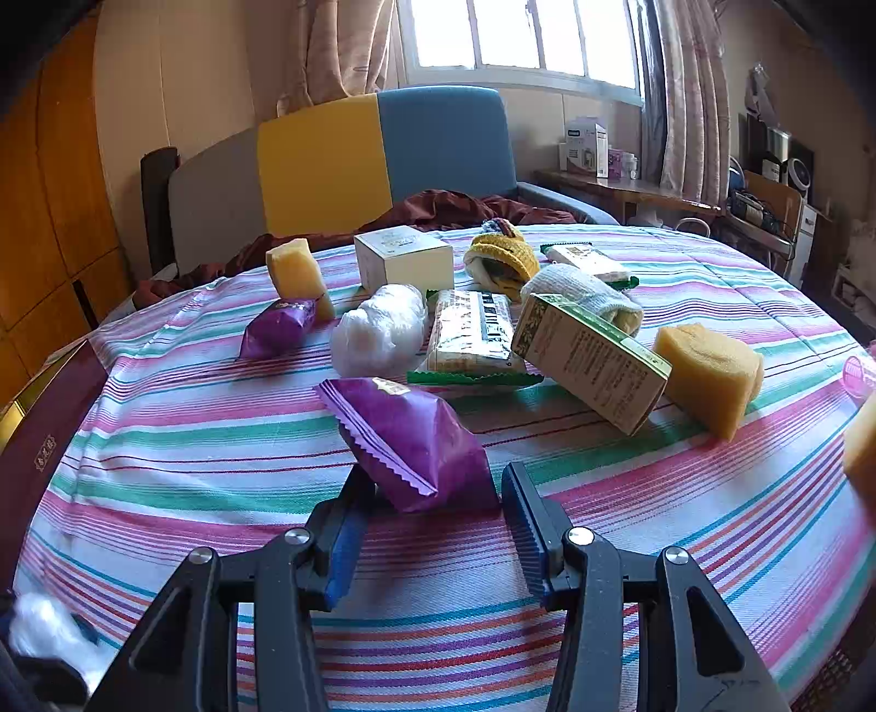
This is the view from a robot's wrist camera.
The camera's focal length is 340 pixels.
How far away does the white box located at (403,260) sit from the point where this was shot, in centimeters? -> Approximately 22.0 cm
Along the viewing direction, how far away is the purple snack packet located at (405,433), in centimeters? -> Approximately 9.5 cm
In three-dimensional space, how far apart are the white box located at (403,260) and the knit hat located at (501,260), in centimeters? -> Approximately 7.9 cm
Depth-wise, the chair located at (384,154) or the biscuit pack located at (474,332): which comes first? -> The biscuit pack
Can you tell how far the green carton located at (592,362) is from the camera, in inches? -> Approximately 5.3 in
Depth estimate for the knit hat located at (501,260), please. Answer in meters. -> Approximately 0.246 m
